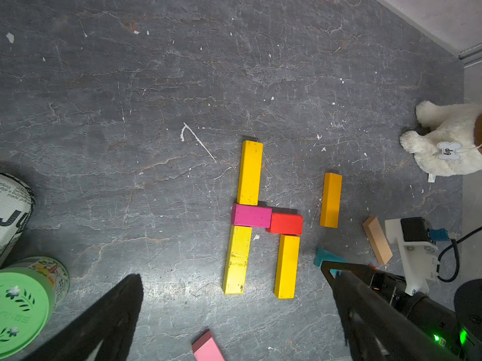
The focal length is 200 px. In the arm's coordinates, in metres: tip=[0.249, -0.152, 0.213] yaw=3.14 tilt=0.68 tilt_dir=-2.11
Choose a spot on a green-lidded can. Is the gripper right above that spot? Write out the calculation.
Green-lidded can: at (1, 310)
Going straight down, the gripper lands at: (183, 226)
Gap right in the picture ≈ -0.157 m
Gap up in the picture ≈ -0.052 m
Picture right, in the arm's axes = (cos(yaw), sin(yaw)) = (cos(3.14), sin(3.14)) = (-1.000, 0.002)
Picture up, in the arm's axes = (-sin(yaw), cos(yaw)) = (-0.002, -1.000)
Move = gap right × picture right + gap up × picture up = -0.157 × (-1.000, 0.002) + (-0.052) × (-0.002, -1.000) = (0.157, 0.052) m
New position = tip + move = (0.249, -0.152) + (0.157, 0.052) = (0.406, -0.100) m
Distance to move = √(0.157² + 0.052²) = 0.165 m
Lined up (within 0.02 m)? 0.165 ≥ 0.02, so no
